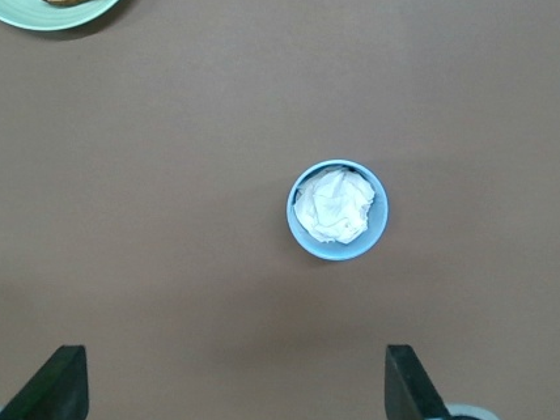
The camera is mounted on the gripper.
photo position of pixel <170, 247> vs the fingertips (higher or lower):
higher
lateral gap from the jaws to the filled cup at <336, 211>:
right: 67 millimetres
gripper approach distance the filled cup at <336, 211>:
268 millimetres
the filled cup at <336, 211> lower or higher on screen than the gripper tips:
higher
